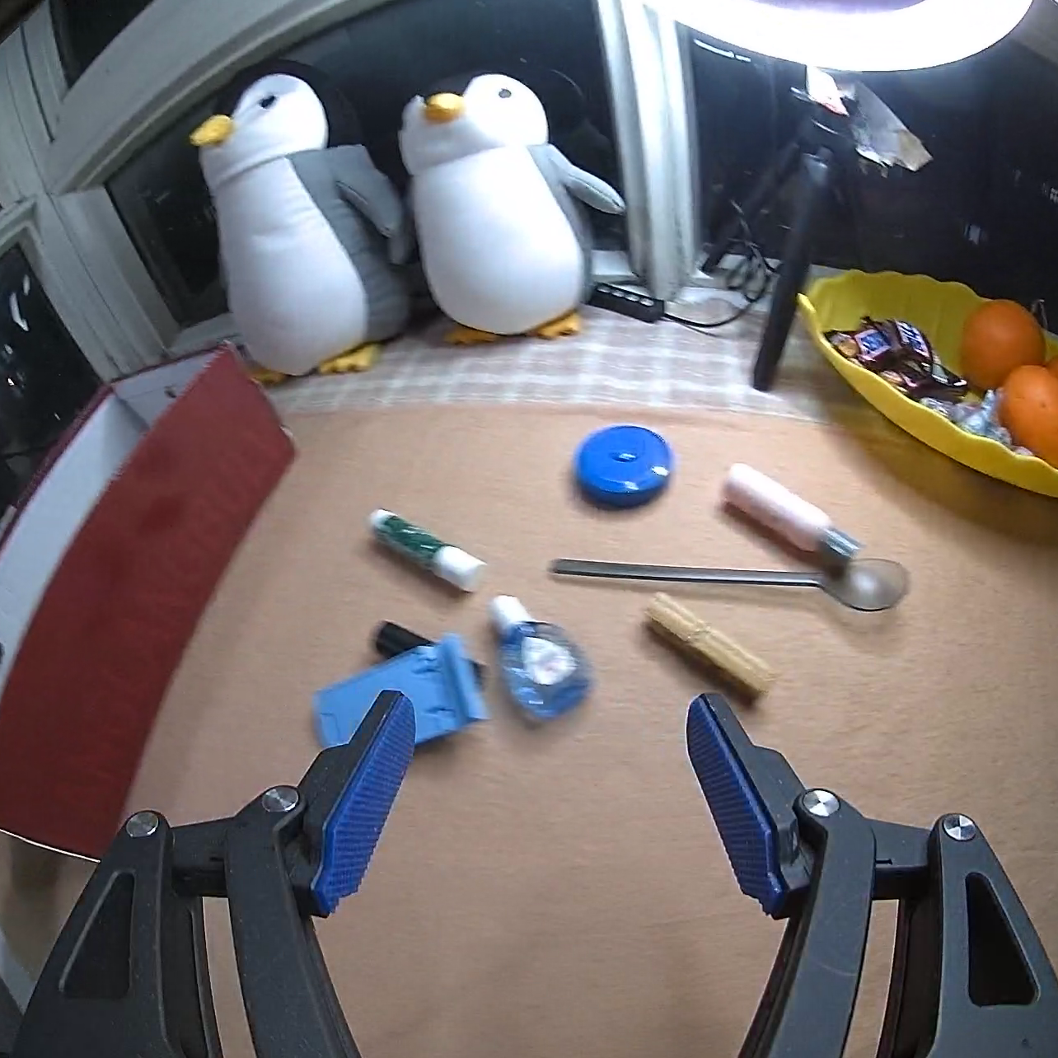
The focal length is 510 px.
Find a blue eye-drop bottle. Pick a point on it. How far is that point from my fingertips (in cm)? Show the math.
Where the fingertips would meet: pixel (553, 707), depth ≈ 12.9 cm
Blue eye-drop bottle: pixel (548, 673), depth ≈ 19.0 cm
Forward = object depth - fingertip depth = 19.0 - 12.9 = 6.1 cm
Right of the fingertips ≈ -0.2 cm
Down from the fingertips ≈ 0.4 cm
Distance = sqrt(forward^2 + right^2 + down^2) = sqrt(6.1^2 + (-0.2)^2 + 0.4^2) = 6.1 cm
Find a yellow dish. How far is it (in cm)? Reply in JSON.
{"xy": [924, 301], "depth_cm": 26.9}
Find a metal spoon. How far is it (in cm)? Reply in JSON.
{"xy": [868, 584], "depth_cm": 19.3}
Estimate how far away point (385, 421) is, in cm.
32.5
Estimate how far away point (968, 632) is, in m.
0.179
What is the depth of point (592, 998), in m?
0.133
